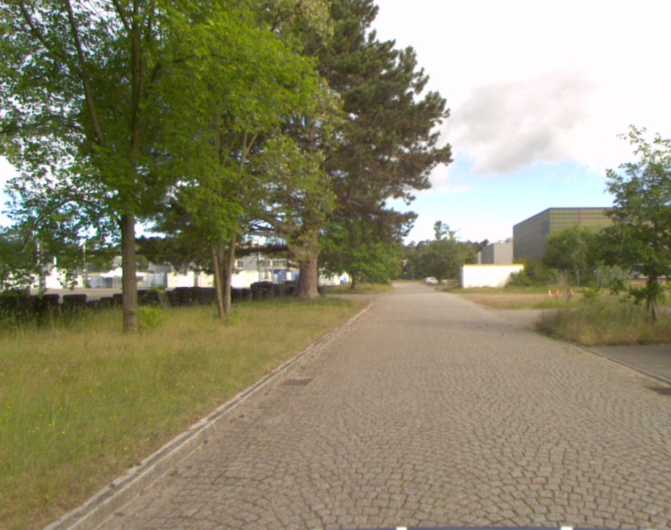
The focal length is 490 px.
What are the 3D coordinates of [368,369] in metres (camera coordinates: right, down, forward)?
(0.68, 1.95, 9.00)

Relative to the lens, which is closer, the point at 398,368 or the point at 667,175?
the point at 398,368

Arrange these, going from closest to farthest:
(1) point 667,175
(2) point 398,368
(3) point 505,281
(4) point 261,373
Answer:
(4) point 261,373 → (2) point 398,368 → (1) point 667,175 → (3) point 505,281

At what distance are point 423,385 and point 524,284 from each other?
141 ft

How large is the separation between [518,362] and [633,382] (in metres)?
2.21

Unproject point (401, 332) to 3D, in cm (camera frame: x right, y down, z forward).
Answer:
(212, 207, 1470)

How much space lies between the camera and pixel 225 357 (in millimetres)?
8954

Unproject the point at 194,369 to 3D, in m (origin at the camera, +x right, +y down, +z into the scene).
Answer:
(-2.05, 1.60, 7.71)

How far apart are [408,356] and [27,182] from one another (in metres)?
8.92

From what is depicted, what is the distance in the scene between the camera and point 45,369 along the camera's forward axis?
7360 millimetres

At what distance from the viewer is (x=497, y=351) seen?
1058 centimetres

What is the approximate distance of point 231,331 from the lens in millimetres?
12855

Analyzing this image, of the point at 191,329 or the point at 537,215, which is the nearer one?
the point at 191,329

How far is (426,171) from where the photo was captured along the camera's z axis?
93.5 feet

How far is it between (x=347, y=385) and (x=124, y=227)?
6368mm

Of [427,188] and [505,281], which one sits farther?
[505,281]

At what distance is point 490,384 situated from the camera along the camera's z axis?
731 cm

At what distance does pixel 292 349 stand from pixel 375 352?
6.16 feet

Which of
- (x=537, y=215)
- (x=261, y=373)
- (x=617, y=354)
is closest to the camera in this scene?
(x=261, y=373)

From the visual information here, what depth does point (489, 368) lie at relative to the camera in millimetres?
8648

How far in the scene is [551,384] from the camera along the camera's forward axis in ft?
24.0

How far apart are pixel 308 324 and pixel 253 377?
6866mm

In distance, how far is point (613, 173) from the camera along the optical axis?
12319 mm
